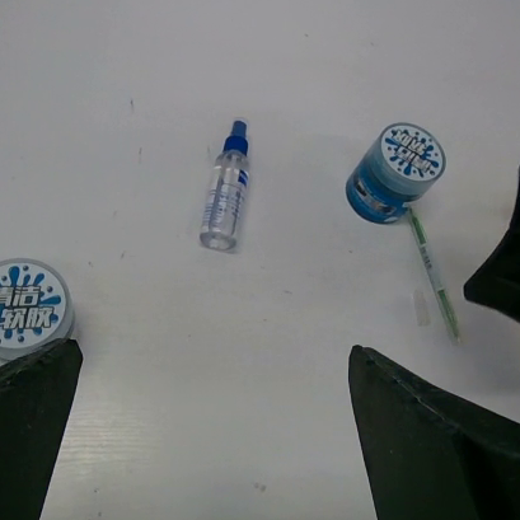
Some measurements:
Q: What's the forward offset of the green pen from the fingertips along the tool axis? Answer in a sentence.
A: The remaining forward travel before the fingers are even with the green pen is 23.4cm.
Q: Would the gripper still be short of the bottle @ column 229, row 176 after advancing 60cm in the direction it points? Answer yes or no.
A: no
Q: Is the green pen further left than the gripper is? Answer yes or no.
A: no
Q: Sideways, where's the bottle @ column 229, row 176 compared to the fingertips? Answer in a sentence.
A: To be in line with the bottle @ column 229, row 176, the fingertips should slide 0.2cm to the right.
